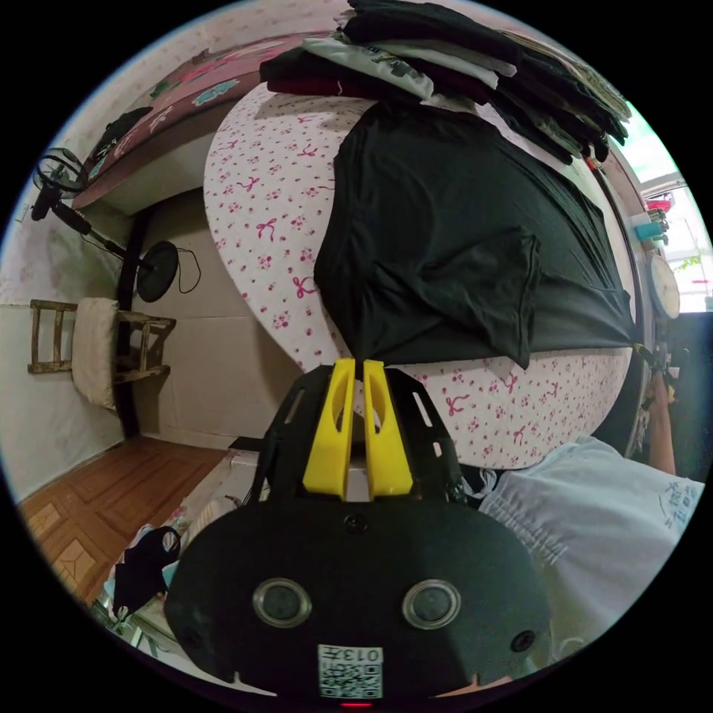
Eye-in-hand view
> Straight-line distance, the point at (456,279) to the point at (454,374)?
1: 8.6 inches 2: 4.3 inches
2
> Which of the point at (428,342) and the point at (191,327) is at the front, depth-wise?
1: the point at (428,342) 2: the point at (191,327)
1
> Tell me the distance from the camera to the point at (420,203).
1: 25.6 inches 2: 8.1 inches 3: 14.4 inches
2
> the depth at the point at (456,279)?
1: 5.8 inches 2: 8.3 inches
2
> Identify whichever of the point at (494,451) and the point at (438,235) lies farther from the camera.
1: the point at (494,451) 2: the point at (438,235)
1
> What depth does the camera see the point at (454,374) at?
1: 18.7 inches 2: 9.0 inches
2
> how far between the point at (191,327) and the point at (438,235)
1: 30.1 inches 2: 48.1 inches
2
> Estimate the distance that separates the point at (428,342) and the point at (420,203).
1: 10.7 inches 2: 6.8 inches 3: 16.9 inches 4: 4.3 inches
2
